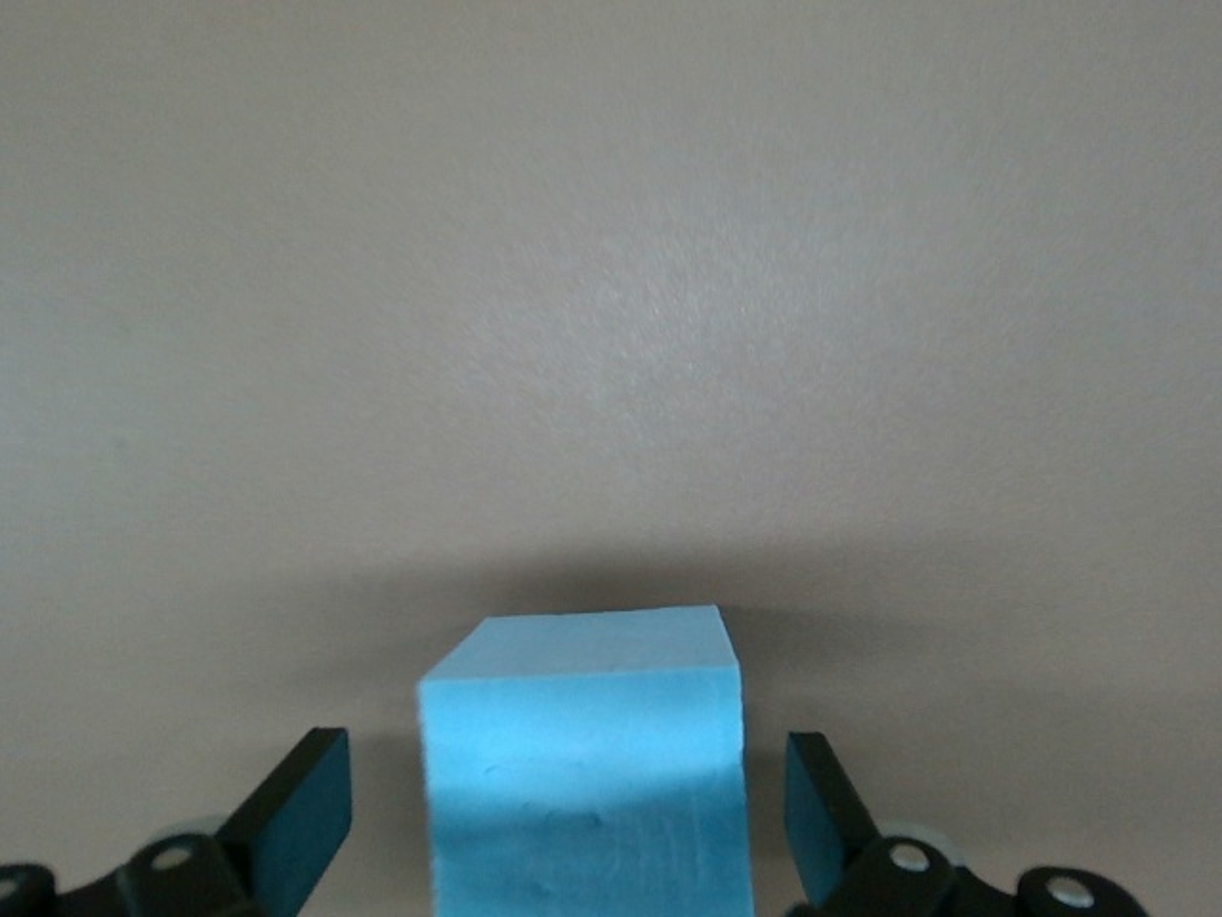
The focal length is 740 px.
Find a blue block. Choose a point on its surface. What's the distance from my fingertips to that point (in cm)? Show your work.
Where the fingertips would meet: at (570, 746), depth ~ 16.4 cm
Blue block: at (583, 734), depth ~ 12.9 cm
Forward = object depth - fingertip depth = 12.9 - 16.4 = -3.5 cm
Right of the fingertips ~ 0.4 cm
Down from the fingertips ~ -1.5 cm
Total distance = sqrt(forward**2 + right**2 + down**2) = sqrt((-3.5)**2 + 0.4**2 + (-1.5)**2) = 3.8 cm
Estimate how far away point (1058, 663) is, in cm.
17.7
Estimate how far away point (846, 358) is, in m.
0.178
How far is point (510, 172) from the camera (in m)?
0.181
